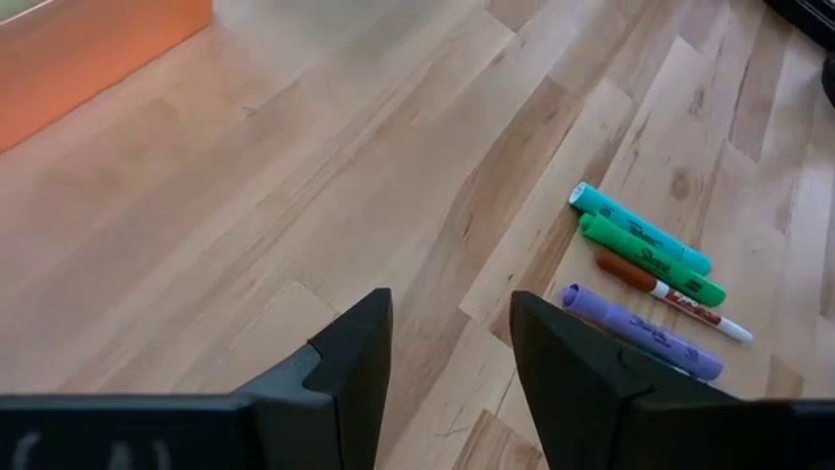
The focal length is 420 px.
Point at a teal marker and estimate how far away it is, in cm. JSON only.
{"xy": [587, 197], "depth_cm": 31.2}
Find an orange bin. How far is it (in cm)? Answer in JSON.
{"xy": [76, 43], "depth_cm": 21.1}
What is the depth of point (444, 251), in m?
0.274
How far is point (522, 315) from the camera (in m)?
0.097
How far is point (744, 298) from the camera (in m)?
0.340
